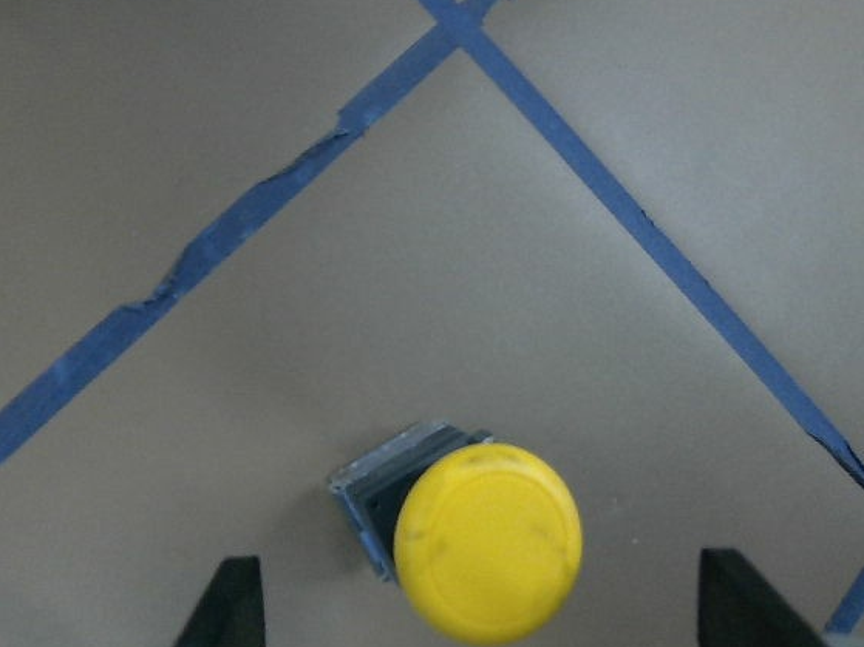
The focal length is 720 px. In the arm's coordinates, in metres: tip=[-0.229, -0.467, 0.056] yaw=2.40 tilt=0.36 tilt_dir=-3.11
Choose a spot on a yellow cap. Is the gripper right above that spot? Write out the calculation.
Yellow cap: at (489, 538)
Going straight down, the gripper lands at: (472, 567)
Gap right in the picture ≈ 0.004 m
Gap up in the picture ≈ 0.006 m
Picture right, in the arm's axes = (cos(yaw), sin(yaw)) = (cos(2.40), sin(2.40)) = (-0.737, 0.675)
Picture up, in the arm's axes = (-sin(yaw), cos(yaw)) = (-0.675, -0.737)
Move = gap right × picture right + gap up × picture up = 0.004 × (-0.737, 0.675) + 0.006 × (-0.675, -0.737) = (-0.007, -0.002) m
New position = tip + move = (-0.229, -0.467) + (-0.007, -0.002) = (-0.236, -0.469) m
Distance to move = √((-0.007)² + (-0.002)²) = 0.007 m
Lined up (within 0.02 m)? 0.007 < 0.02, so yes
